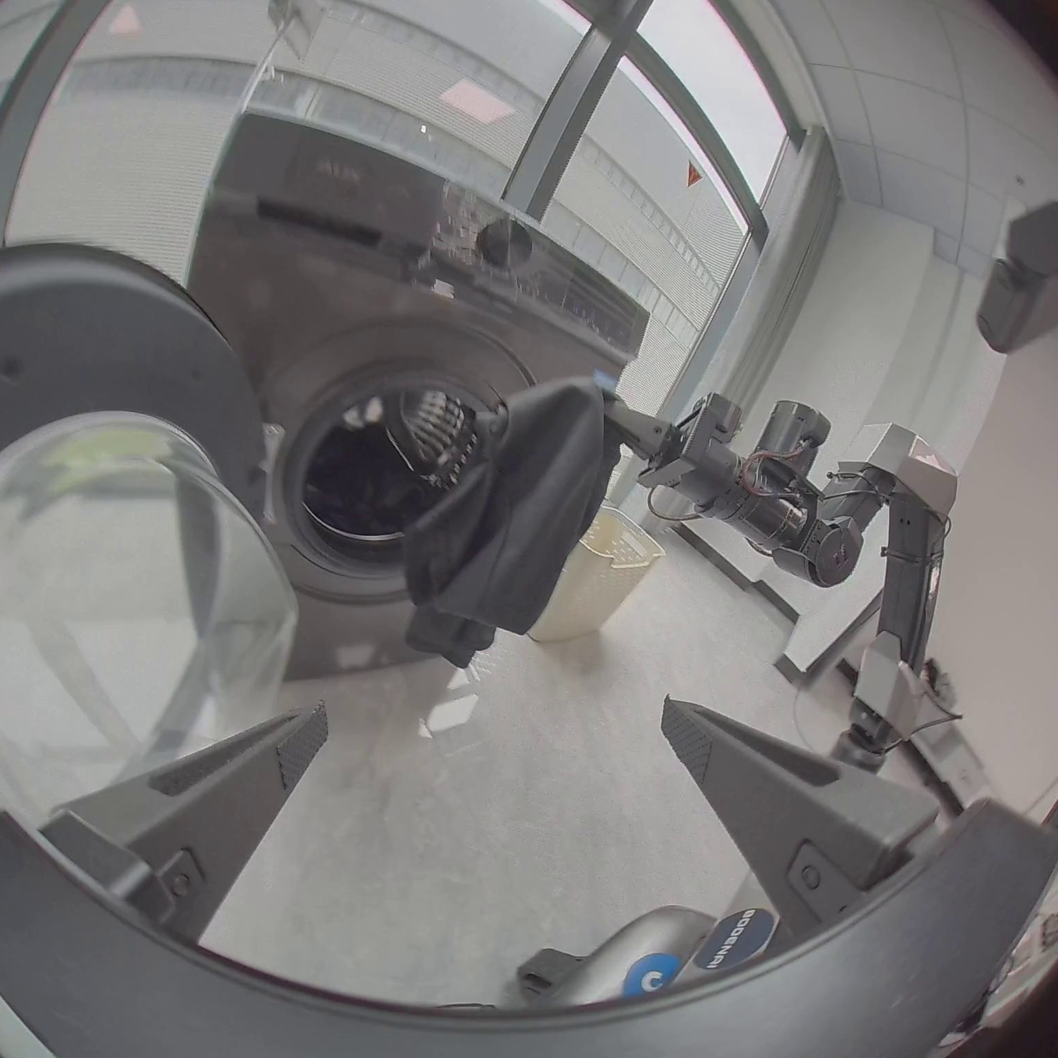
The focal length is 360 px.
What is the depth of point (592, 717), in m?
0.844
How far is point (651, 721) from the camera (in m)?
0.895
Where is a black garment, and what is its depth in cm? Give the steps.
Position in the image: (485, 556)
Opposite edges: (454, 488), (570, 552)
Apparent span = √((570 - 454)² + (552 - 488)²) = 132 px
Physical span ≈ 10.6 cm
Depth = focal length · physical span / apparent span = 360 · 10.6 / 132 = 28.9 cm
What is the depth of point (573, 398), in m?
0.260
